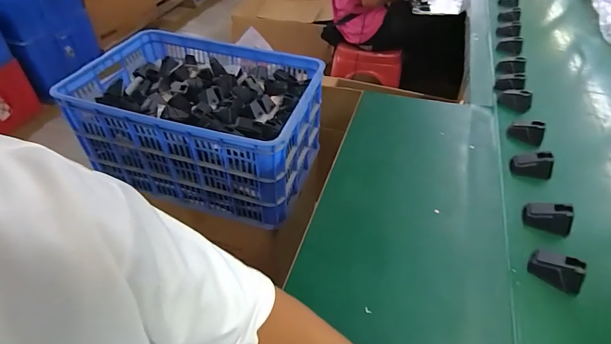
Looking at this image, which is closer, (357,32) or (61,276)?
(61,276)

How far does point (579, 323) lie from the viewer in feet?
1.919

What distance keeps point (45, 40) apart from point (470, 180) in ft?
7.712

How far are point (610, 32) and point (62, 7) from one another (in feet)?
8.479

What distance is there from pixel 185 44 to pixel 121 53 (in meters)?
0.182

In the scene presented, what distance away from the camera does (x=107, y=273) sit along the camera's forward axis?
22.8 centimetres

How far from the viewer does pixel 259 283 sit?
387 mm

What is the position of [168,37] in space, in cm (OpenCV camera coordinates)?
(-43.1, -42.4, 117.3)

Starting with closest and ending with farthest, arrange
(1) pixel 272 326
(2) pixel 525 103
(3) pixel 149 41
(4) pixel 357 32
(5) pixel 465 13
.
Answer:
1. (1) pixel 272 326
2. (2) pixel 525 103
3. (3) pixel 149 41
4. (5) pixel 465 13
5. (4) pixel 357 32

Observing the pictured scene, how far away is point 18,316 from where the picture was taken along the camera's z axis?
19.9 centimetres

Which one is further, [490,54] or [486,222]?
[490,54]

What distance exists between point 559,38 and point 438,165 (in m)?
1.415

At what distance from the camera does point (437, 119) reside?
2.535 feet

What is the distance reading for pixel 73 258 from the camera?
21.2 centimetres

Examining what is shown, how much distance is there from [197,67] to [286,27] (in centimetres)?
121.4

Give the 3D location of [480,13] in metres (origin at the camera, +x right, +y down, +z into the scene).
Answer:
(0.585, -0.530, 1.210)

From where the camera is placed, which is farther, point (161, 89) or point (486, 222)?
point (161, 89)

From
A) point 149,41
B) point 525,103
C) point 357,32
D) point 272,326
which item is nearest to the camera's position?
point 272,326

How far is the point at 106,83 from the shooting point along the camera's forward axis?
1040 mm

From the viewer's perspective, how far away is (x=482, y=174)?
656 millimetres

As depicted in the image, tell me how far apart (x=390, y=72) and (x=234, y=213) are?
1.007 metres

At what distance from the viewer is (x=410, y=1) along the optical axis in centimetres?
147.5

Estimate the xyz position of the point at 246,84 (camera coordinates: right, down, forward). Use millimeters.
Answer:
(-161, -239, 1009)
